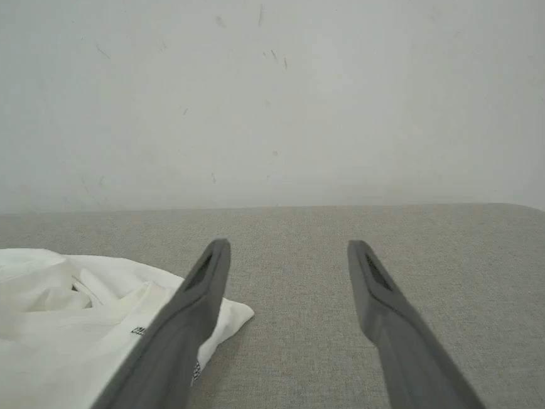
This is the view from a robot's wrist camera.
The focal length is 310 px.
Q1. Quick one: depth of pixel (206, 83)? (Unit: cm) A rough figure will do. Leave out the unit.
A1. 53

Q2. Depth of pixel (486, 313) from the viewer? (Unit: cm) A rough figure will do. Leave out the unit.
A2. 26

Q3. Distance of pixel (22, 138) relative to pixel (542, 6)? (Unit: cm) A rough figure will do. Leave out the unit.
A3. 91

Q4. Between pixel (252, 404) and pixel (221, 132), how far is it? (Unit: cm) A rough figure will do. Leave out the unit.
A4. 45

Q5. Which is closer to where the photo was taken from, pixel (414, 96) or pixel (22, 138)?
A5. pixel (414, 96)

